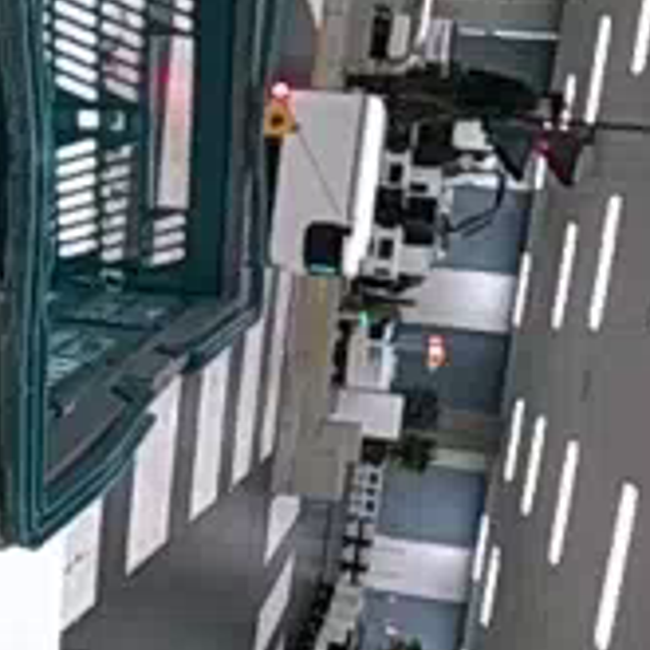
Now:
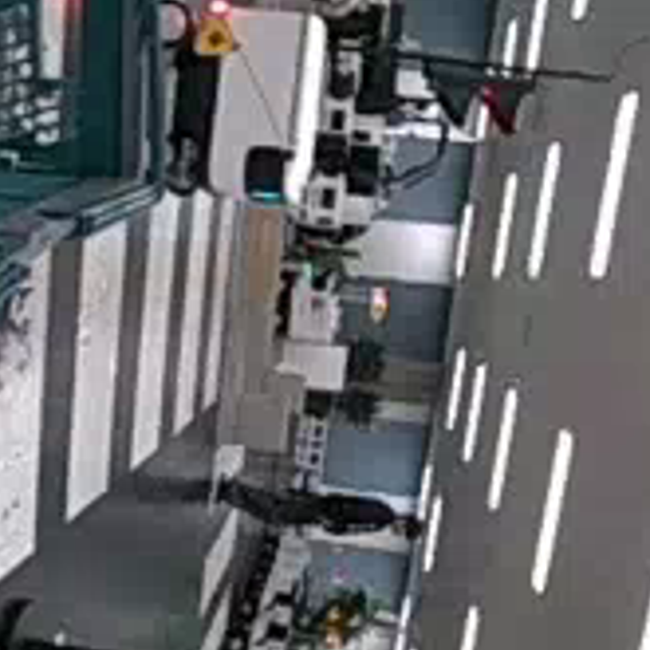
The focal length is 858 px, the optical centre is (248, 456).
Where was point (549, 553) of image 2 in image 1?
[613, 611]
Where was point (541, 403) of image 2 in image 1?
[603, 457]
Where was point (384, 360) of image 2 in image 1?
[440, 408]
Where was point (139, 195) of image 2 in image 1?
[240, 319]
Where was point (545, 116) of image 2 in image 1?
[605, 167]
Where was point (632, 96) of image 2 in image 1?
out of view
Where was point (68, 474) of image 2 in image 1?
[130, 525]
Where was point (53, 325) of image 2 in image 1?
hidden
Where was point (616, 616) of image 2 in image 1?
out of view
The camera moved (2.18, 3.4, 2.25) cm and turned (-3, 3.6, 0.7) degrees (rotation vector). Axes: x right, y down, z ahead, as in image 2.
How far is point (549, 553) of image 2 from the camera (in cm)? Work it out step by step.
In image 1: (613, 611)
Lens distortion: small
Corrected for the turn = (613, 611) rotated by (3, -3.6, -0.7) degrees = (550, 558)
Shift in y = 558 - 553 = 5 px, too small to triangulate
Depth by eye ≈ 637.8 cm
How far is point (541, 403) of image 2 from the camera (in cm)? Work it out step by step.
In image 1: (603, 457)
Lens distortion: small
Corrected for the turn = (603, 457) rotated by (3, -3.6, -0.7) degrees = (542, 409)
Shift in y = 409 - 403 = 6 px, too small to triangulate
Depth by eye ≈ 737.8 cm
